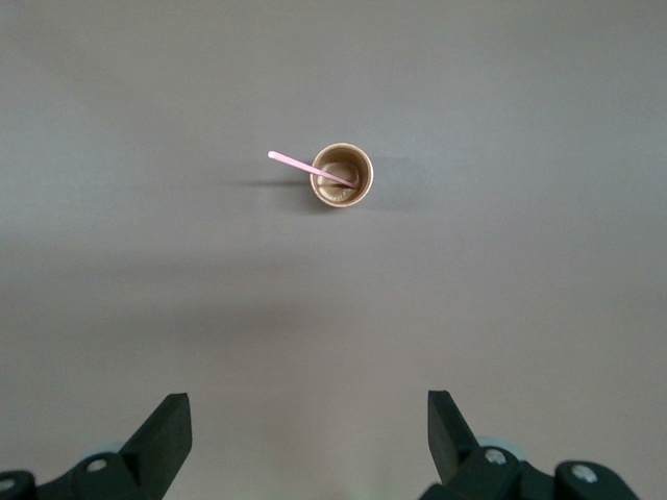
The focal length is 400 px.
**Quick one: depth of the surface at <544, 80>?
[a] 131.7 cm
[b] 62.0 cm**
[b]

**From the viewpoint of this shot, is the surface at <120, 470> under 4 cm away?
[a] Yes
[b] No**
[b]

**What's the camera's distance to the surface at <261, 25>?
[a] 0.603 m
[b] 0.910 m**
[a]

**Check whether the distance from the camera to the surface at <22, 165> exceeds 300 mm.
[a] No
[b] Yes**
[b]

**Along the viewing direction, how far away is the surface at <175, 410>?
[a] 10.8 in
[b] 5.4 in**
[b]

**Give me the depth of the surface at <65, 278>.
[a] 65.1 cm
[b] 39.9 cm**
[a]

